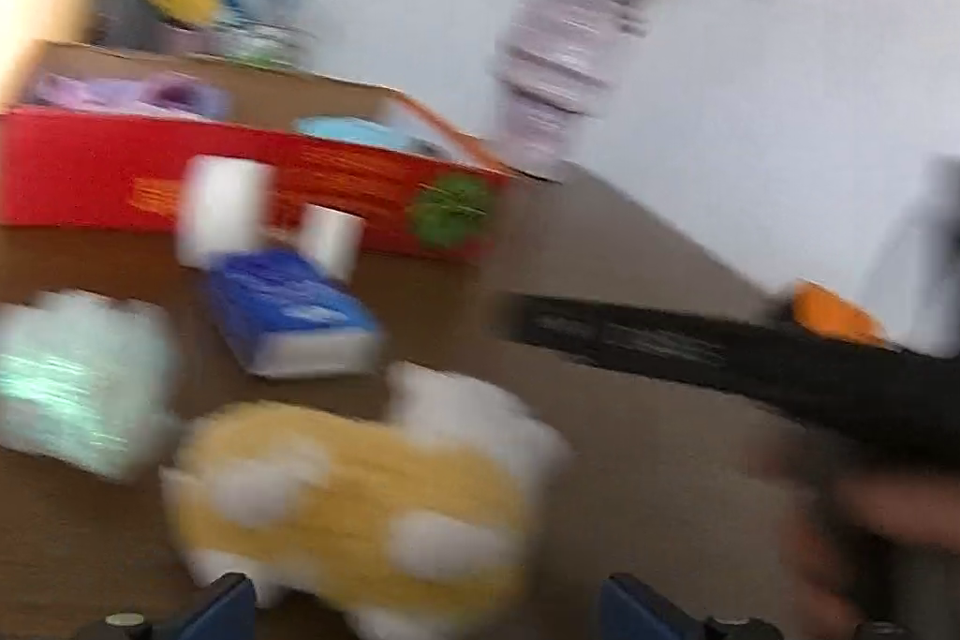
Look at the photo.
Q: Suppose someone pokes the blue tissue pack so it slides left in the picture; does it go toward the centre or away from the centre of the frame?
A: away from the centre
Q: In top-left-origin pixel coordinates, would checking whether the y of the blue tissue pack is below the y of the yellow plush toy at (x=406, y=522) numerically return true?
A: yes
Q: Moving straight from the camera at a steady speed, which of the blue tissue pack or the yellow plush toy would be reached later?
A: the blue tissue pack
